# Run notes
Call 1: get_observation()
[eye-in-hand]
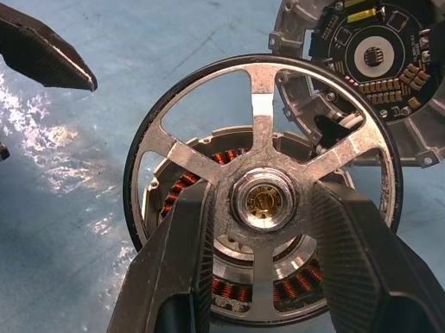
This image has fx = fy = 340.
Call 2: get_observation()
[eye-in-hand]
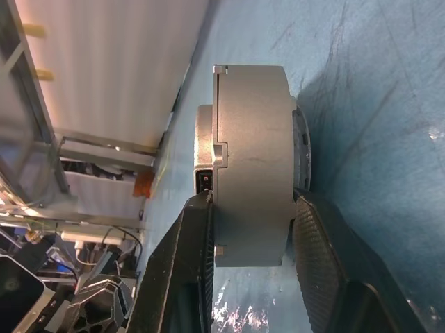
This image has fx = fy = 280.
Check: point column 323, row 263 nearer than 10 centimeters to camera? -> yep
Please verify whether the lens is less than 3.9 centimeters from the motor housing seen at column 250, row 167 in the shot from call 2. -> nope
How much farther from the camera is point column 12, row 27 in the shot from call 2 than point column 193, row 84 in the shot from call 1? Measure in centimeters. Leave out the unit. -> 51.8
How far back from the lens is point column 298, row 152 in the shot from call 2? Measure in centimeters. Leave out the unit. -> 10.1
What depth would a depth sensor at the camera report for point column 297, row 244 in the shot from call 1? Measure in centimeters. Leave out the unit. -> 12.6
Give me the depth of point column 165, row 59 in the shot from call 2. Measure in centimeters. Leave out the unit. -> 70.1
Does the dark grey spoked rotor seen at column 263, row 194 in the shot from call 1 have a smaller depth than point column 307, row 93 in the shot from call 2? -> yep
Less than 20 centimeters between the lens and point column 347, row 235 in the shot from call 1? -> yep
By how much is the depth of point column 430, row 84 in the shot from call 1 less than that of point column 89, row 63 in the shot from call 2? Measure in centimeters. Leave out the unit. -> 61.7
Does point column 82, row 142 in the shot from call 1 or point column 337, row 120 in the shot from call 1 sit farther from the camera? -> point column 82, row 142 in the shot from call 1
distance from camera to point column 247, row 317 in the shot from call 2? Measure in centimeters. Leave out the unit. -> 15.7
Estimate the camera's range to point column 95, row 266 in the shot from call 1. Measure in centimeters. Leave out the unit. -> 16.3
